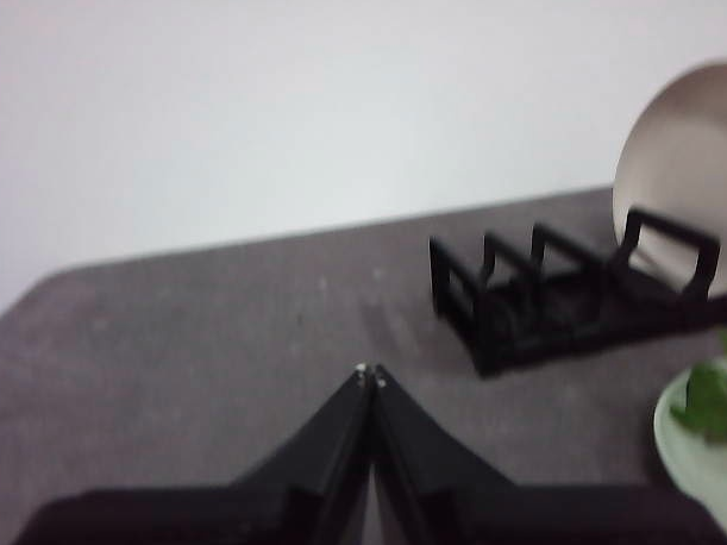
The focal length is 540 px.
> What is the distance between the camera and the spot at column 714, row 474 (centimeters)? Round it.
30cm, roughly.
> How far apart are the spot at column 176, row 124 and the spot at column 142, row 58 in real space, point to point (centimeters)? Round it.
Roughly 8cm in a straight line.
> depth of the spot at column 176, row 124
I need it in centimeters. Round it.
About 70cm.
